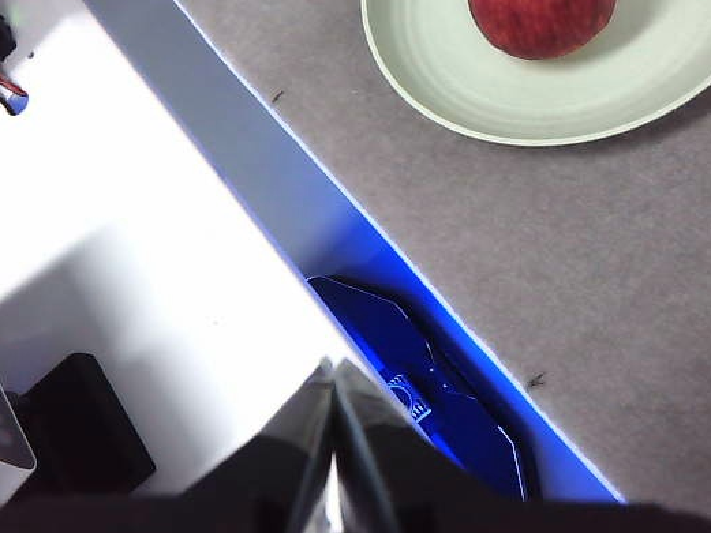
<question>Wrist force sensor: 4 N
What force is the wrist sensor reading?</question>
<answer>The wrist force sensor reads 4 N.</answer>
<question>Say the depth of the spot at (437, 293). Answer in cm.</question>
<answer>The distance between the lens and the spot at (437, 293) is 31.6 centimeters.</answer>
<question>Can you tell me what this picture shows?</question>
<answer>A robot's wrist view looks down on a grey-brown surface with a red, apple-like object on a pale green plate, beside a blue-lit gap and a bright white surface with some dark objects on it.</answer>
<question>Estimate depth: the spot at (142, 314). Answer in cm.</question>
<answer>The spot at (142, 314) appears at a camera distance of 36.2 centimeters.</answer>
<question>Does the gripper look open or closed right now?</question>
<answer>It looks closed.</answer>
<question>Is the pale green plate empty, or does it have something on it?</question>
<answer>It has something on it.</answer>
